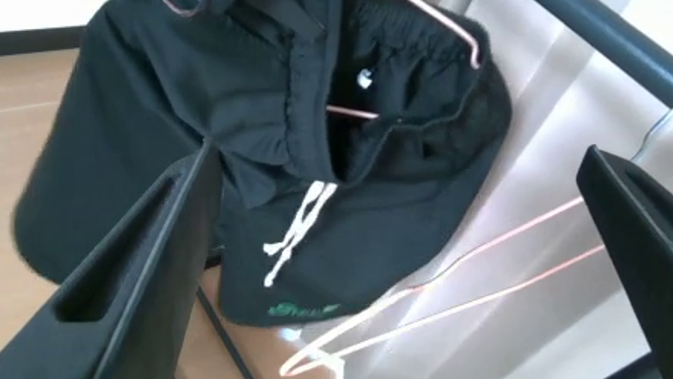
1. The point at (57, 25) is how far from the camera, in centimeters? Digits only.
178.3
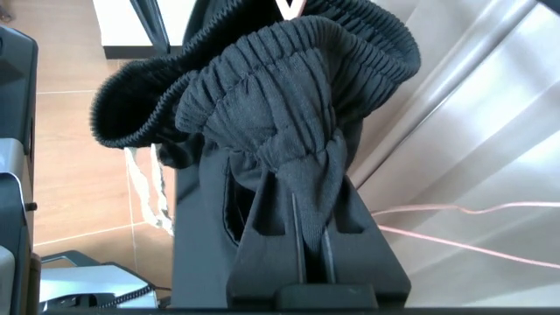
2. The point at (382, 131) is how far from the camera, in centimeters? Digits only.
84.6
